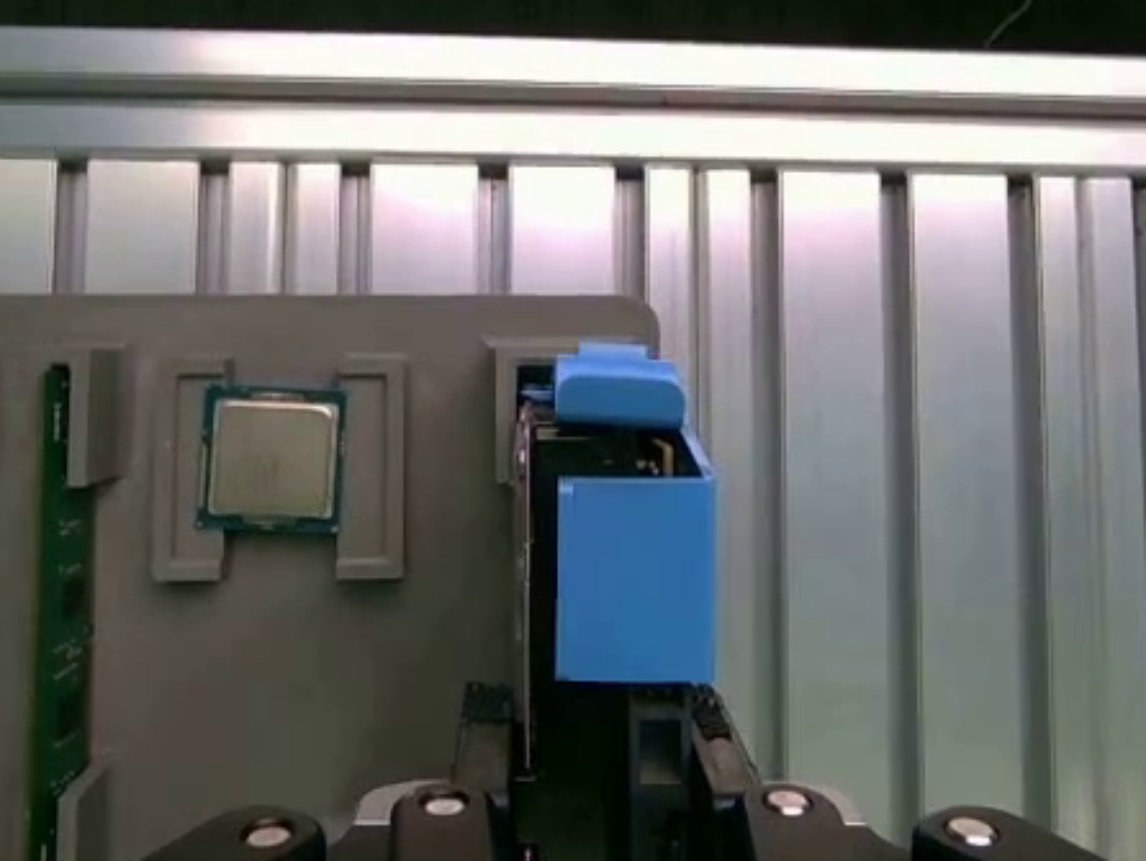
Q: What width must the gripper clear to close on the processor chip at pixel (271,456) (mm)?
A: 35 millimeters
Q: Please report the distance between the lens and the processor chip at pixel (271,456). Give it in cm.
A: 26.3 centimeters
